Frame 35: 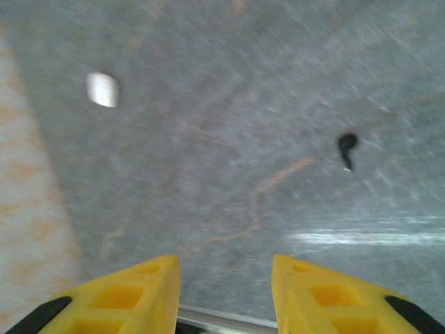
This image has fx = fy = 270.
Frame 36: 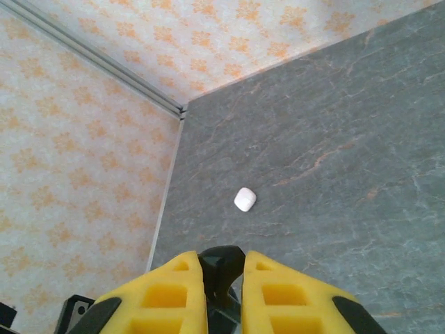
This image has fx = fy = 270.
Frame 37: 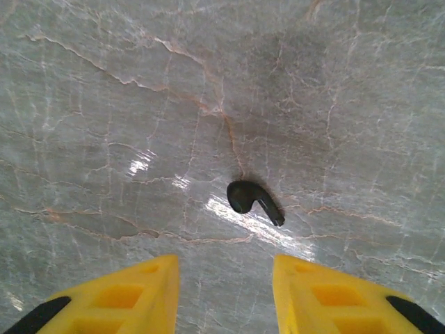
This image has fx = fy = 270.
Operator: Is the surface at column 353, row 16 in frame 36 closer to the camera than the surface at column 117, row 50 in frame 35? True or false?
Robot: false
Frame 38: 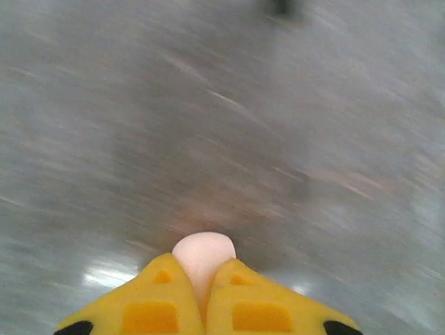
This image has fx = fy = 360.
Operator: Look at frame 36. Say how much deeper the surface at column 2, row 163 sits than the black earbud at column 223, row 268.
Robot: 50.0 centimeters
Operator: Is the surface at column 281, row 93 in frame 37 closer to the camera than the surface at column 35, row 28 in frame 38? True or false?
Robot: false
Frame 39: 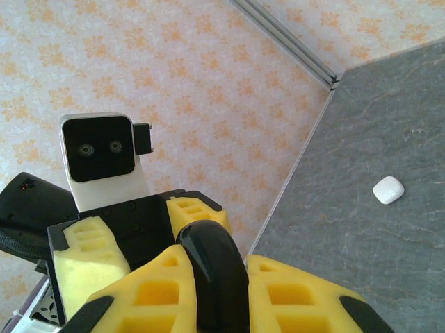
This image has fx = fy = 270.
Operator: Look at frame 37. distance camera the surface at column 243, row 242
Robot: 14.5 centimeters
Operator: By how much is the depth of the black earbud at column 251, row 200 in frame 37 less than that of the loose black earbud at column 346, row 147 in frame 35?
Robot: 11.1 centimeters
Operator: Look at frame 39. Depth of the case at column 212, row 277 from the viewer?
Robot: 8.0 centimeters
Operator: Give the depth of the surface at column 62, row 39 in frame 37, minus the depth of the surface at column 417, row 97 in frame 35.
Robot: -7.6 centimeters
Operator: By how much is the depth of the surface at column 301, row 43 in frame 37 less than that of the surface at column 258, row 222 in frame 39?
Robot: 72.8 centimeters
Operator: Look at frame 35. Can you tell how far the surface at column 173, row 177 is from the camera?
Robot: 37.7 centimeters
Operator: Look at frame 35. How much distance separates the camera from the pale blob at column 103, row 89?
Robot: 39.1 centimeters
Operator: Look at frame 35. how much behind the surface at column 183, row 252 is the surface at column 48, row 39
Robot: 7.6 centimeters
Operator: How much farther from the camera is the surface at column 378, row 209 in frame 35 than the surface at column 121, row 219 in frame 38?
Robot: 14.0 centimeters
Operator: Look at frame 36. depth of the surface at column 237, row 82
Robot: 76.8 centimeters
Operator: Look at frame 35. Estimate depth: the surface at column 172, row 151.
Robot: 36.5 centimeters
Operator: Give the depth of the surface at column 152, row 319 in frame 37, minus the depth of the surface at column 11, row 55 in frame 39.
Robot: -51.5 centimeters
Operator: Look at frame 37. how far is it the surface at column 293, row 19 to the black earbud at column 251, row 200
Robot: 7.9 centimeters
